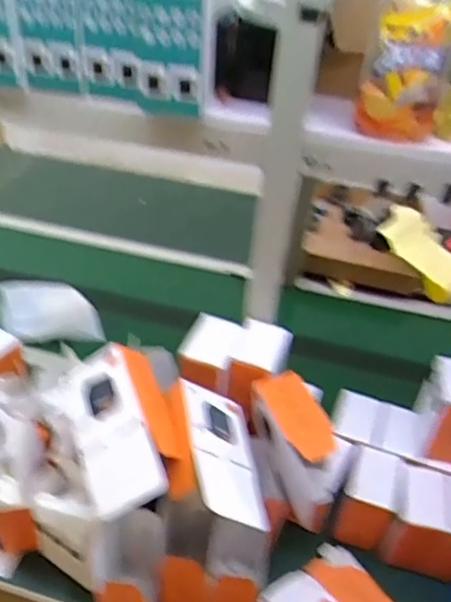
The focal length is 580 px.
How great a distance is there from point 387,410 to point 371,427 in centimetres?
3.8

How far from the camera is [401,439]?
2.797 ft

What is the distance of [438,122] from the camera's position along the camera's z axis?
74.1 cm

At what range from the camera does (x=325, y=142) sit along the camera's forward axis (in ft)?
2.546

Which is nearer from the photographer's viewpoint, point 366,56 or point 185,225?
point 366,56

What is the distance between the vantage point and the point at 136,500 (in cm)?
61.2

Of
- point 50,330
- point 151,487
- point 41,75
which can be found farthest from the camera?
point 50,330

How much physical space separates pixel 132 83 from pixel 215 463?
48.8 centimetres

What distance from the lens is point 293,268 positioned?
1.369m

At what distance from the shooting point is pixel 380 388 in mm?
1129

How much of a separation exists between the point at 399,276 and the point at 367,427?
0.457m

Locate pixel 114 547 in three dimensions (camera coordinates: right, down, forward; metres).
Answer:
(-0.130, 0.289, 0.646)

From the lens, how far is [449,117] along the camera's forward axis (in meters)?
0.745

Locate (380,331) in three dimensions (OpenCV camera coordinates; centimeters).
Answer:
(34.4, 7.1, 130.7)

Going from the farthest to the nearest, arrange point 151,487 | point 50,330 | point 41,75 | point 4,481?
point 50,330 → point 41,75 → point 4,481 → point 151,487

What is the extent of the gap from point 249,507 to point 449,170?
0.446 meters

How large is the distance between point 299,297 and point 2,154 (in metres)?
1.058

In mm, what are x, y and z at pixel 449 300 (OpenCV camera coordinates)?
(480, 3, 1276)

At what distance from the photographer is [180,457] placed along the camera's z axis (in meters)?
0.657

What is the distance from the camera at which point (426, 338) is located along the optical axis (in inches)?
49.97

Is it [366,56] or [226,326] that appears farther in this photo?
[226,326]

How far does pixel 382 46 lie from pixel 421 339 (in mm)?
745

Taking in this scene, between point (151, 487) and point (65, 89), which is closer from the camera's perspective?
point (151, 487)
